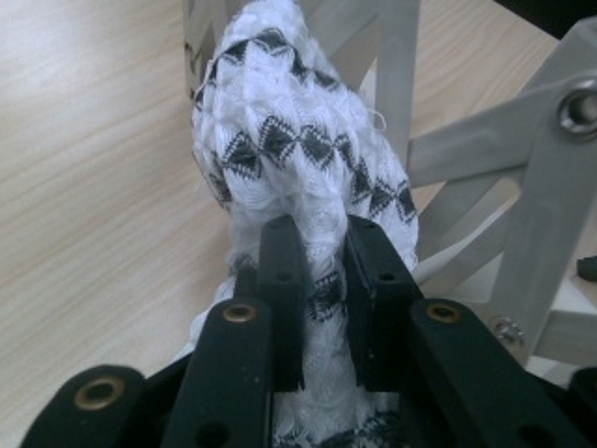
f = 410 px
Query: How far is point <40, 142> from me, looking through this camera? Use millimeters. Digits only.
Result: 216
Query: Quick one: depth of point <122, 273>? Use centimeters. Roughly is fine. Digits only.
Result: 19
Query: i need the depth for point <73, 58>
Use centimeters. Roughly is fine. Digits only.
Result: 25
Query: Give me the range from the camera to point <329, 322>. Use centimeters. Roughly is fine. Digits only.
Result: 9
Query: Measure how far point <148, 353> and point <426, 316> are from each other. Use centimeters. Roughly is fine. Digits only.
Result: 14
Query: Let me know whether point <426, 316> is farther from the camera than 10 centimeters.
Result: no
